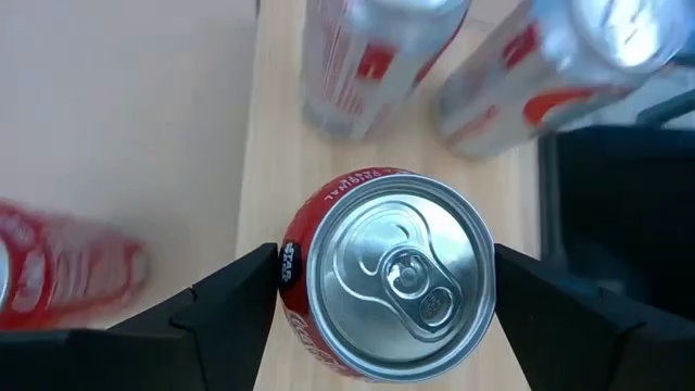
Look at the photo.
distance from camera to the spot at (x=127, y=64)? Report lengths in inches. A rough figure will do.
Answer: ~10 in
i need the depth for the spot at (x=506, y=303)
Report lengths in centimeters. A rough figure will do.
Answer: ~9 cm
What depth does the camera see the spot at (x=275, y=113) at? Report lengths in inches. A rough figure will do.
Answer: ~9 in
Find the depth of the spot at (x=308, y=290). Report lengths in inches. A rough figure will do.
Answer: ~4 in
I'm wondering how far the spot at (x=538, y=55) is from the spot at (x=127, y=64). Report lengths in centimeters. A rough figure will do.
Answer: ~28 cm
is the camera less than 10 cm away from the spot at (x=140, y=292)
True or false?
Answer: False
